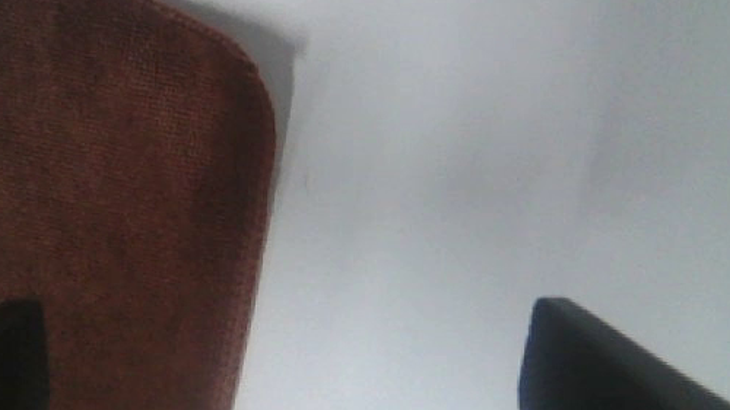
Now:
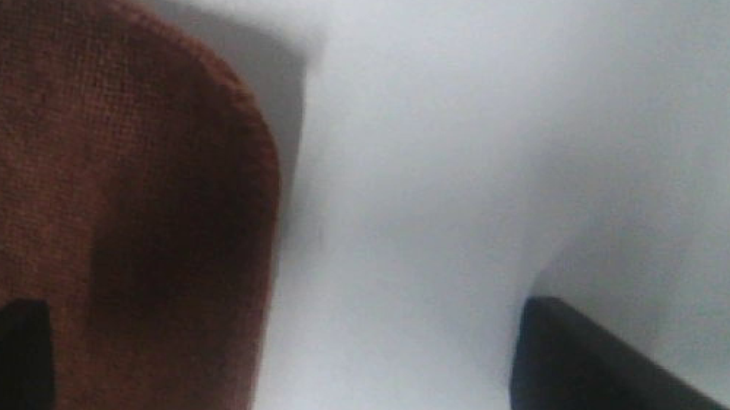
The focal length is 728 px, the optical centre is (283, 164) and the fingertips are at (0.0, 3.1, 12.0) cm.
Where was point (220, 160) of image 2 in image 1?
[232, 121]
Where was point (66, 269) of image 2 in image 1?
[107, 213]
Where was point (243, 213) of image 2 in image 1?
[246, 164]
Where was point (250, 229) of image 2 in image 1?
[251, 177]
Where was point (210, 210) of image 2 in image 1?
[224, 160]
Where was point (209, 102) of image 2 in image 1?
[223, 78]
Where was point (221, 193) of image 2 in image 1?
[232, 146]
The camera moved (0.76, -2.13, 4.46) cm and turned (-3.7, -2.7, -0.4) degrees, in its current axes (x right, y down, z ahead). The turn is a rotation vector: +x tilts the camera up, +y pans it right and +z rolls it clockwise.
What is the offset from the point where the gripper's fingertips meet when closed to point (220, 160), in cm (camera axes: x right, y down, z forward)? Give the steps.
In image 1: (232, 121)
Lens distortion: small
Corrected for the turn = (232, 121) rotated by (3.7, 2.7, 0.4) degrees = (267, 73)
Parallax in y = 73 - 160 = -87 px
Pixels from centre = 73 - 164 = -91 px
Depth = (focal length * move down - pixels from centre * move ahead) / parallax = (728 * (-2.13) - (-91) * 4.46) / (-87) = (-1550.64 - (-405.86)) / (-87) = -1144.78 / (-87) = 13.2 cm
Right of the camera = (x - centre x) * depth / focal length = (220 - 283) * 13.2 / 728 = -1.1 cm
Down from the camera = (y - centre y) * depth / focal length = (160 - 164) * 13.2 / 728 = -0.1 cm
Offset = (right, down, depth) - fingertips = (-1.1, -0.1, 13.2) - (0.0, 3.1, 12.0) = (-1.1, -3.2, 1.2) cm
Would closing now pinch that exact spot? no
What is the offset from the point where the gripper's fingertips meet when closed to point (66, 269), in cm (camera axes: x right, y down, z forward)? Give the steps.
In image 1: (107, 213)
Lens distortion: small
Corrected for the turn = (107, 213) rotated by (3.7, 2.7, 0.4) degrees = (143, 165)
Parallax in y = 165 - 269 = -104 px
Pixels from centre = 165 - 164 = 1 px
Depth = (focal length * move down - pixels from centre * move ahead) / parallax = (728 * (-2.13) - 1 * 4.46) / (-104) = (-1550.64 - 4.46) / (-104) = -1555.1 / (-104) = 15.0 cm
Right of the camera = (x - centre x) * depth / focal length = (66 - 283) * 15.0 / 728 = -4.5 cm
Down from the camera = (y - centre y) * depth / focal length = (269 - 164) * 15.0 / 728 = 2.2 cm
Offset = (right, down, depth) - fingertips = (-4.5, 2.2, 15.0) - (0.0, 3.1, 12.0) = (-4.5, -0.9, 3.0) cm
Would closing now pinch that exact spot? no
